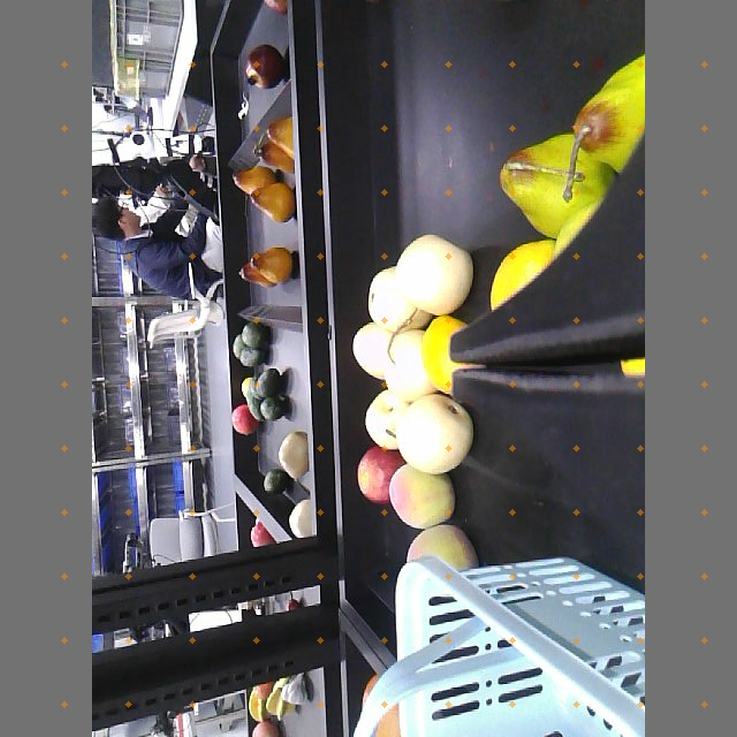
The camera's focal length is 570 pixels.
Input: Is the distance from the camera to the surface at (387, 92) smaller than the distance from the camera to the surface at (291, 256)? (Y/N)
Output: Y
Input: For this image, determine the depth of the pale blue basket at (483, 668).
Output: 32.5 centimetres
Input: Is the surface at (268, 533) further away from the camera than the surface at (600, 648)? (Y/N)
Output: Y
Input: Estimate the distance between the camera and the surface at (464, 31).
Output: 59.1 centimetres
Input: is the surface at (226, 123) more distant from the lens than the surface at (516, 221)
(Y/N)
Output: Y
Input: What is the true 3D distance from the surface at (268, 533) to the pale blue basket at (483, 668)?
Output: 111.2 centimetres
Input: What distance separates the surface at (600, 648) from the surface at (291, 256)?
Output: 97.9 centimetres
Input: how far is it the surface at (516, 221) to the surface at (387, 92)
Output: 33.9 centimetres
